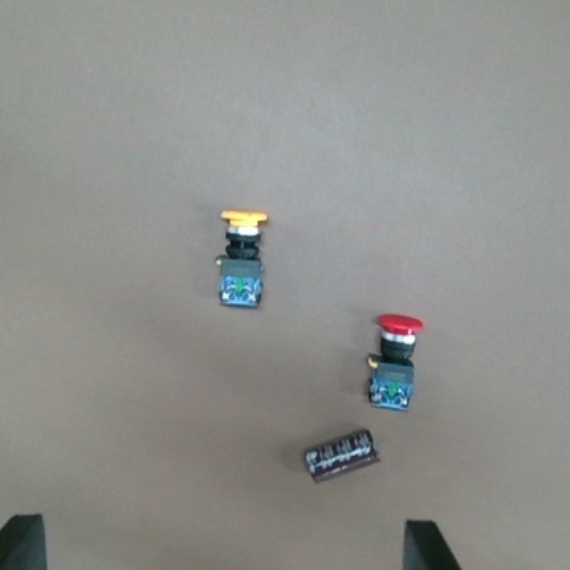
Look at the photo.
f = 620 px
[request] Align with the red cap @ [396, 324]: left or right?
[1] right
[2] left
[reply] 1
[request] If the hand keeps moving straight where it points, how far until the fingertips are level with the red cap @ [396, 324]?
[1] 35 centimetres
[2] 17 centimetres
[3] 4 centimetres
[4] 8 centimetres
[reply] 1
